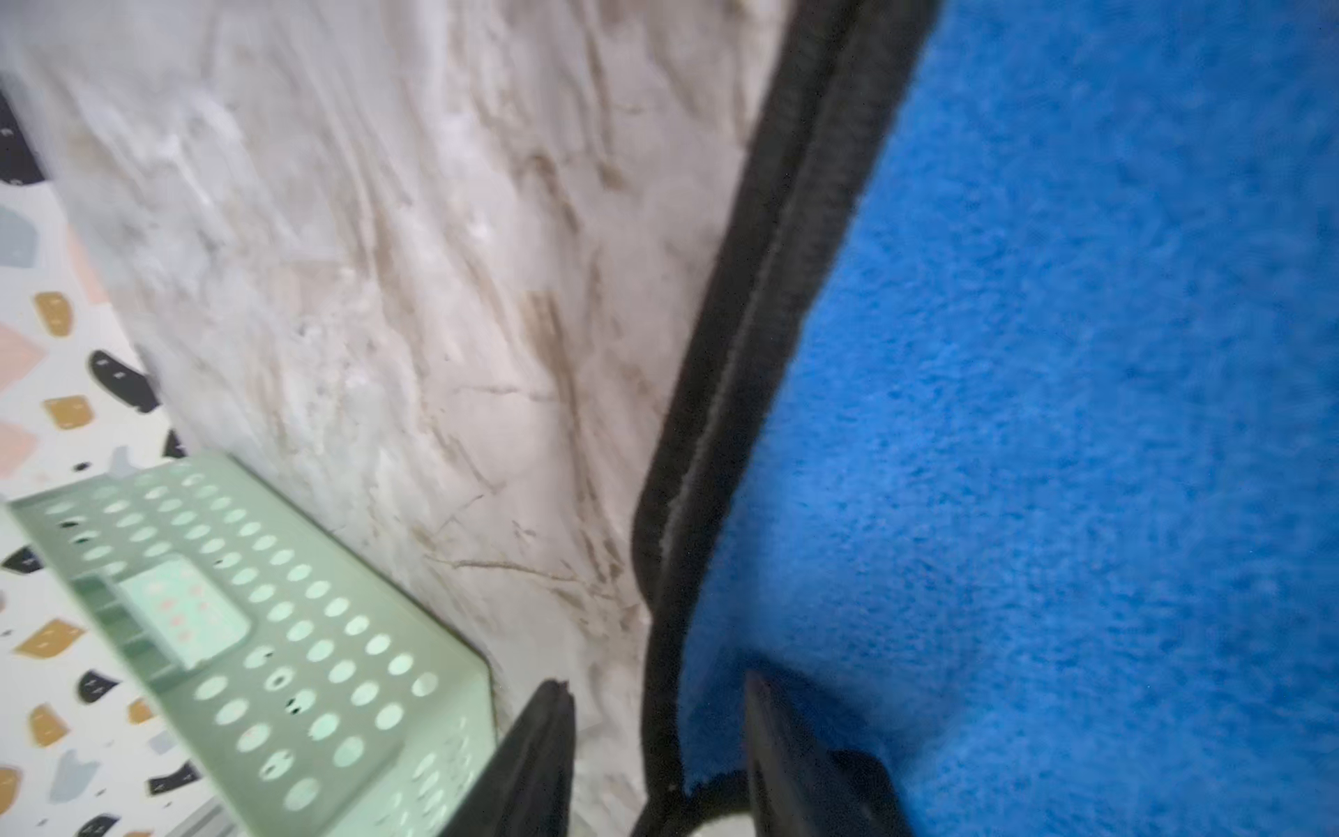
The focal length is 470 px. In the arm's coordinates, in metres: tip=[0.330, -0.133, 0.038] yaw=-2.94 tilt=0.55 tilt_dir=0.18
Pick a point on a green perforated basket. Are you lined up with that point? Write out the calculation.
Green perforated basket: pixel (290, 653)
Going straight down, the gripper lands at: (686, 661)
Offset right in the picture ~ -0.164 m
Offset up in the picture ~ -0.069 m
Picture right, in the arm's axes = (cos(yaw), sin(yaw)) = (cos(-2.94), sin(-2.94)) = (-0.980, -0.200)
Picture up, in the arm's axes = (-sin(yaw), cos(yaw)) = (0.200, -0.980)
Move = offset right * picture right + offset up * picture up = -0.164 * (-0.980, -0.200) + (-0.069) * (0.200, -0.980) = (0.147, 0.100) m
Goal = tip + move = (0.330, -0.133) + (0.147, 0.100) = (0.477, -0.033) m
Length of the move = sqrt(0.147**2 + 0.100**2) = 0.178 m
Lined up (within 0.02 m)? 0.178 >= 0.02, so no
